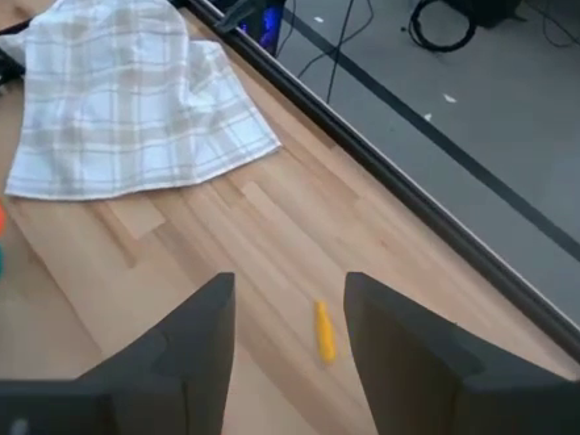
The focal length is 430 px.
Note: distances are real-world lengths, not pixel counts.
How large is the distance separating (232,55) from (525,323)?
1.744 feet

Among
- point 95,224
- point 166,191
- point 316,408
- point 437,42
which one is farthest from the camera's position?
point 437,42

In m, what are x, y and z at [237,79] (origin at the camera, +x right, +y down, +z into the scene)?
(-0.077, -0.199, 0.607)

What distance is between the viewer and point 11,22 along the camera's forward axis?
1.951ft

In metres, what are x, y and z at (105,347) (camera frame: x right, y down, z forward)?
(-0.185, 0.131, 0.413)

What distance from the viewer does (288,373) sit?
437 mm

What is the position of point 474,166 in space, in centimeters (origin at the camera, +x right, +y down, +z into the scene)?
(72.7, -20.4, 175.1)

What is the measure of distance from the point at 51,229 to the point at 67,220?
0.064 feet

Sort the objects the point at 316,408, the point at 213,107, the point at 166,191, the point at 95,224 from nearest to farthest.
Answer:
1. the point at 316,408
2. the point at 95,224
3. the point at 166,191
4. the point at 213,107

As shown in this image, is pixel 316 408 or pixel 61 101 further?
pixel 61 101

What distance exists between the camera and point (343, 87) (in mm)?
1849

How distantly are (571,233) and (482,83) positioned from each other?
774mm

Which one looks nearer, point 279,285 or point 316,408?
point 316,408

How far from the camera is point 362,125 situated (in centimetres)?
175.1

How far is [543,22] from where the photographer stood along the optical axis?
231.5 centimetres

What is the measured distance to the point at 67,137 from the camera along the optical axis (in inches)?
19.63

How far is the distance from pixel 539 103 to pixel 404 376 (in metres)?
2.290

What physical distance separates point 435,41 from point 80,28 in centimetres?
190.4

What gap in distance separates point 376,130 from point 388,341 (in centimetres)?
174.3

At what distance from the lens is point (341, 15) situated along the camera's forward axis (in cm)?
210.1

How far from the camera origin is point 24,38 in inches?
20.79

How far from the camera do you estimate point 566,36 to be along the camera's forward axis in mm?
2291

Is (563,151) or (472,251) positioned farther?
(563,151)
